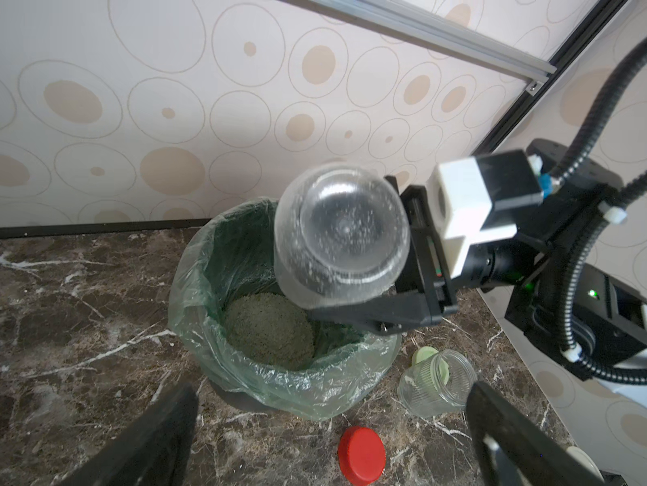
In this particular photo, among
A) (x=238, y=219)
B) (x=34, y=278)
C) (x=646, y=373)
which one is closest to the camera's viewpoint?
(x=646, y=373)

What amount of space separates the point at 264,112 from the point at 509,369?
2.487ft

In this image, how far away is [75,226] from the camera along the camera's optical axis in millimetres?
514

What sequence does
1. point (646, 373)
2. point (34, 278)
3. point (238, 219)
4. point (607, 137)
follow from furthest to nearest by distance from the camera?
point (607, 137) → point (34, 278) → point (238, 219) → point (646, 373)

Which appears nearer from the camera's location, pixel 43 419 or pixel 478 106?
pixel 43 419

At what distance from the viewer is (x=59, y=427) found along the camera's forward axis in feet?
1.147

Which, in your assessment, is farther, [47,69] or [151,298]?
[151,298]

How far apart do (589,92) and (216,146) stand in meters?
0.790

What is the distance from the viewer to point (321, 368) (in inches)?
9.55

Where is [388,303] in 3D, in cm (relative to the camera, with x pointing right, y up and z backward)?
(4.5, -3.9, -18.5)

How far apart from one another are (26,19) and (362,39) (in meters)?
0.423

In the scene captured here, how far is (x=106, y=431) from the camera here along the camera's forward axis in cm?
36.1

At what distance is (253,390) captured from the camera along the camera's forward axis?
0.285 m

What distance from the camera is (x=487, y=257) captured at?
0.225 meters

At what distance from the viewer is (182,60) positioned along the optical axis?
38.5 centimetres

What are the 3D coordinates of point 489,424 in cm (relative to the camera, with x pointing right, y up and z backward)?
(4.8, -4.9, -7.7)

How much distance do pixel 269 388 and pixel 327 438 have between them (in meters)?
0.274

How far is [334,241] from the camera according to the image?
0.131 meters

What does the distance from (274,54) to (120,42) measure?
197 mm

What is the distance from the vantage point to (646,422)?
532 millimetres

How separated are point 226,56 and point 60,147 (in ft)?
0.920

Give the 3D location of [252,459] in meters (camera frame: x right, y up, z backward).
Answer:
(-0.101, -0.290, -0.391)
